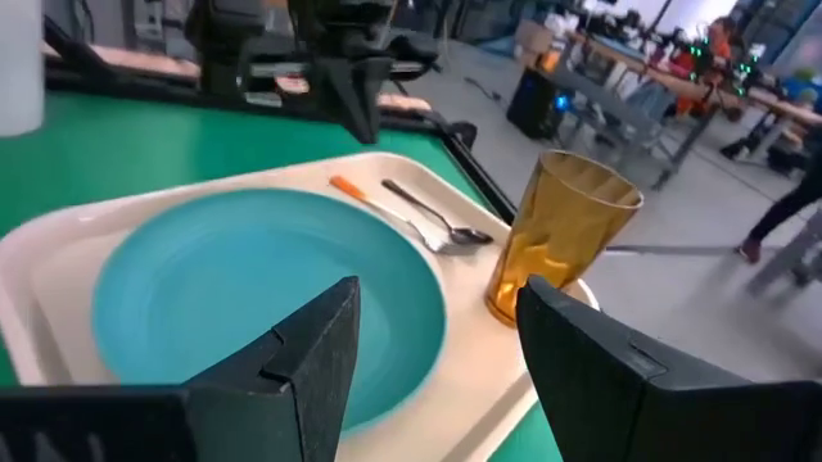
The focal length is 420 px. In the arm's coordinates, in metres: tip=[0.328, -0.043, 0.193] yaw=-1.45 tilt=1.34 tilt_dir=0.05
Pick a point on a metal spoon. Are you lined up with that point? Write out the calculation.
Metal spoon: pixel (468, 236)
Going straight down, the gripper lands: below the image
Offset right in the image ≈ 0.116 m
Offset up in the image ≈ 0.324 m
Image right, in the arm's axes = (cos(yaw), sin(yaw)) = (cos(-1.45), sin(-1.45)) = (0.121, -0.993)
Image up, in the arm's axes = (-sin(yaw), cos(yaw)) = (0.993, 0.121)
Move = offset right × image right + offset up × image up = 0.116 × (0.121, -0.993) + 0.324 × (0.993, 0.121) = (0.336, -0.076) m
New position = tip + move = (0.328, -0.043) + (0.336, -0.076) = (0.664, -0.119) m
Length of the move = √(0.336² + (-0.076)²) = 0.344 m
Lined up (within 0.02 m)? 0.344 ≥ 0.02, so no
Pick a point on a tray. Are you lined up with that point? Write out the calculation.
Tray: pixel (478, 353)
Going straight down, the gripper lands: below the image
Offset right in the image ≈ 0.108 m
Offset up in the image ≈ 0.160 m
Image right, in the arm's axes = (cos(yaw), sin(yaw)) = (cos(-1.45), sin(-1.45)) = (0.121, -0.993)
Image up, in the arm's axes = (-sin(yaw), cos(yaw)) = (0.993, 0.121)
Move = offset right × image right + offset up × image up = 0.108 × (0.121, -0.993) + 0.160 × (0.993, 0.121) = (0.172, -0.088) m
New position = tip + move = (0.328, -0.043) + (0.172, -0.088) = (0.500, -0.131) m
Length of the move = √(0.172² + (-0.088)²) = 0.193 m
Lined up (within 0.02 m)? 0.193 ≥ 0.02, so no
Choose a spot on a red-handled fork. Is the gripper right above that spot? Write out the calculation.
Red-handled fork: pixel (349, 189)
Going straight down, the gripper lands: below the image
Offset right in the image ≈ -0.030 m
Offset up in the image ≈ 0.366 m
Image right, in the arm's axes = (cos(yaw), sin(yaw)) = (cos(-1.45), sin(-1.45)) = (0.121, -0.993)
Image up, in the arm's axes = (-sin(yaw), cos(yaw)) = (0.993, 0.121)
Move = offset right × image right + offset up × image up = -0.030 × (0.121, -0.993) + 0.366 × (0.993, 0.121) = (0.360, 0.074) m
New position = tip + move = (0.328, -0.043) + (0.360, 0.074) = (0.688, 0.031) m
Length of the move = √(0.360² + 0.074²) = 0.368 m
Lined up (within 0.02 m)? 0.368 ≥ 0.02, so no
